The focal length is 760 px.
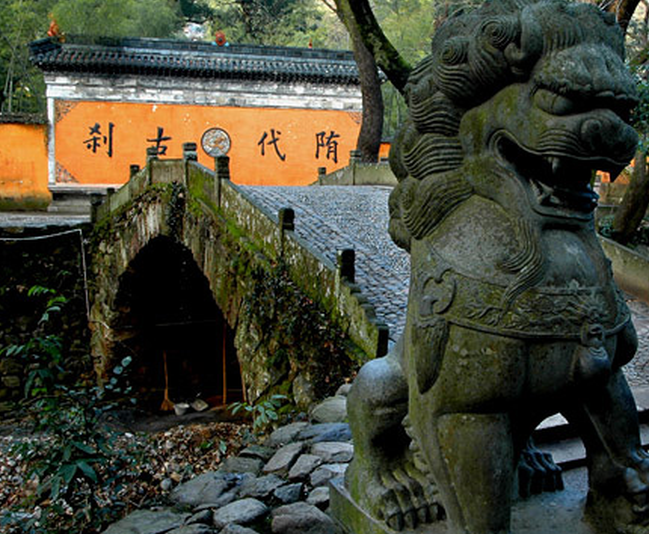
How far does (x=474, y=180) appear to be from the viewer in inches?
90.0

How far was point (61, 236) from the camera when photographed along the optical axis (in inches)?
606

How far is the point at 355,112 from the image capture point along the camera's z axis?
20.8 metres

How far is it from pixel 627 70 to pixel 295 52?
1971cm

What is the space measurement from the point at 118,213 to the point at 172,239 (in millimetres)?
3239

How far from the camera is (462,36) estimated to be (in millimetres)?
2264

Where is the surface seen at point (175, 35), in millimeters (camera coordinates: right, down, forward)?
(-5460, -8527, 28098)

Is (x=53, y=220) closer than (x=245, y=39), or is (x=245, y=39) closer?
(x=53, y=220)

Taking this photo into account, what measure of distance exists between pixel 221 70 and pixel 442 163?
60.5 ft

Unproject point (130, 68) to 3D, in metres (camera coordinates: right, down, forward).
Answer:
(-4.90, -5.03, 19.38)

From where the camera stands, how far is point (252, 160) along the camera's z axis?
20206 mm

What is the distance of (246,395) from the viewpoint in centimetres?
823

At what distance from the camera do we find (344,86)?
817 inches

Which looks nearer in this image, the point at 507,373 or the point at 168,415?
the point at 507,373

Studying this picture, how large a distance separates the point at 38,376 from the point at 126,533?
1945 millimetres

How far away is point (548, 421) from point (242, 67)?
17.0 metres

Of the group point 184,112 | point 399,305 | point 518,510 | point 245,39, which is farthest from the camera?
point 245,39

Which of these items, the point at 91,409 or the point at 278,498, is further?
the point at 91,409

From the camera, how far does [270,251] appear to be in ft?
25.3

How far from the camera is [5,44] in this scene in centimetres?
2236

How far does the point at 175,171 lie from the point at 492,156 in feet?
30.0

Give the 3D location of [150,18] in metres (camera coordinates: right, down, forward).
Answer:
(-5.82, -8.30, 25.55)

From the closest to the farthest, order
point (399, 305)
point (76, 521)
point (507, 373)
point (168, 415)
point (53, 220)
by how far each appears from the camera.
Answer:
point (507, 373)
point (76, 521)
point (399, 305)
point (168, 415)
point (53, 220)
